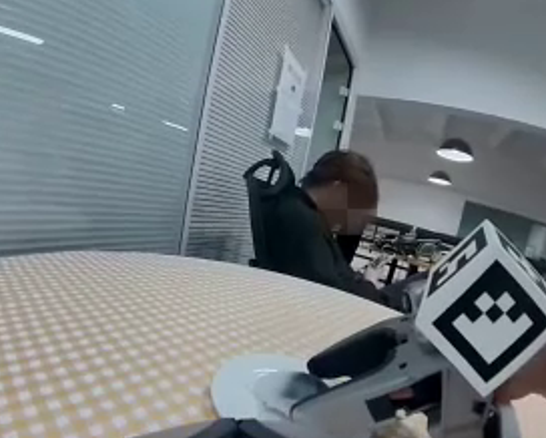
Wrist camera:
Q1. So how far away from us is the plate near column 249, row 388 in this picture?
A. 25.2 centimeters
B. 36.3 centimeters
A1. A

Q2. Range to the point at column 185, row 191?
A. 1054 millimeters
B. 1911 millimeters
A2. A

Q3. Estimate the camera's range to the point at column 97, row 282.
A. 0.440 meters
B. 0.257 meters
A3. A

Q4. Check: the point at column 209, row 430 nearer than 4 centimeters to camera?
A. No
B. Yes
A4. A

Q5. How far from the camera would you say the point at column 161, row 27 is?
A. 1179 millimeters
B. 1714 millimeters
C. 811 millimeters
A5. C

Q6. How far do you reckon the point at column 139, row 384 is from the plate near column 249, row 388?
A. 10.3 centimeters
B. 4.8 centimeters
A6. A

